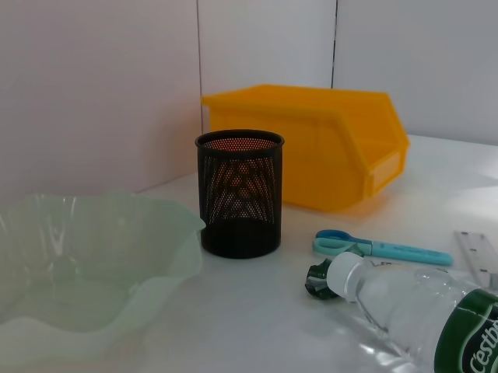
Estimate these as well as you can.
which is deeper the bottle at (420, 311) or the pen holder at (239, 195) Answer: The pen holder lies farther out.
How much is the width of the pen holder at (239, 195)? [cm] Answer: Something like 7.5 cm.
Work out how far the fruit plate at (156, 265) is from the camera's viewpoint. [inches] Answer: I'd estimate 16.4 in.
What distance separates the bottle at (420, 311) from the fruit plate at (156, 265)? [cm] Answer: Looks like 22.9 cm.
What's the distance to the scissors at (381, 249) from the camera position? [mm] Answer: Its depth is about 431 mm.
